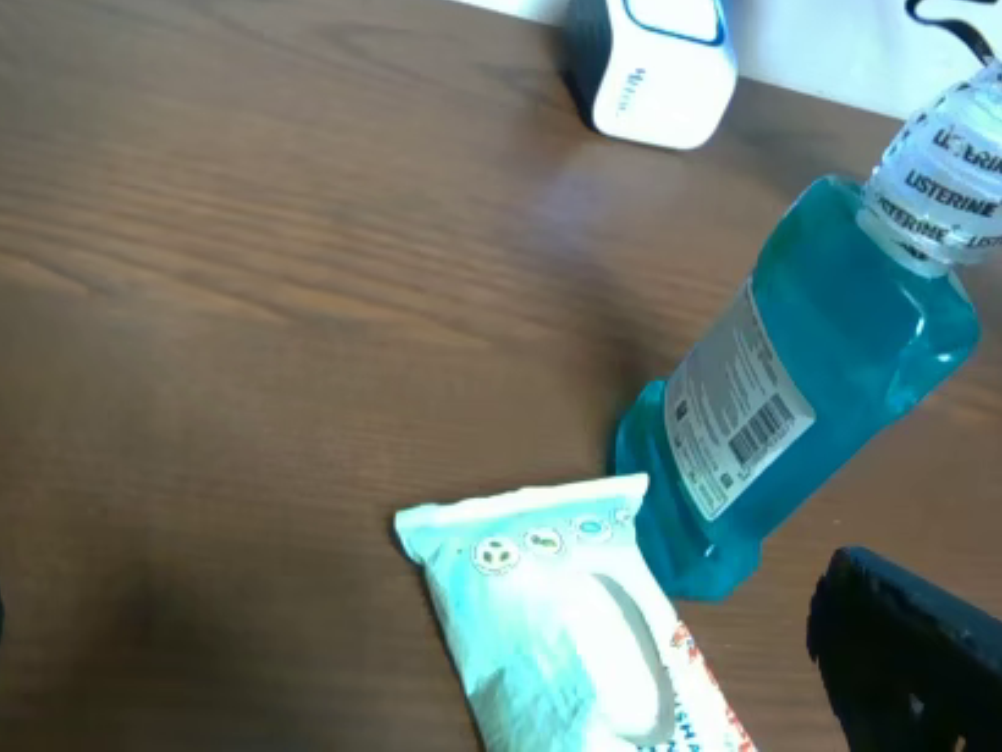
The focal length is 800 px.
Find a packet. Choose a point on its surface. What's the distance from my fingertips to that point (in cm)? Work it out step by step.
Where the fingertips would meet: pixel (418, 595), depth ~ 9.5 cm
Packet: pixel (585, 677), depth ~ 20.4 cm
Forward = object depth - fingertip depth = 20.4 - 9.5 = 10.9 cm
Right of the fingertips ~ 4.2 cm
Down from the fingertips ~ 6.0 cm
Straight-line distance = sqrt(forward**2 + right**2 + down**2) = sqrt(10.9**2 + 4.2**2 + 6.0**2) = 13.1 cm
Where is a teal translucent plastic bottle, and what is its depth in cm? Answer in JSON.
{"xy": [851, 325], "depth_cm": 20.9}
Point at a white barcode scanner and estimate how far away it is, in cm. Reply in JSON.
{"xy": [651, 54], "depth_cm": 45.6}
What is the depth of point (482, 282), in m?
0.357
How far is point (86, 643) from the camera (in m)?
0.206
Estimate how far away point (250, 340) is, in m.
0.293
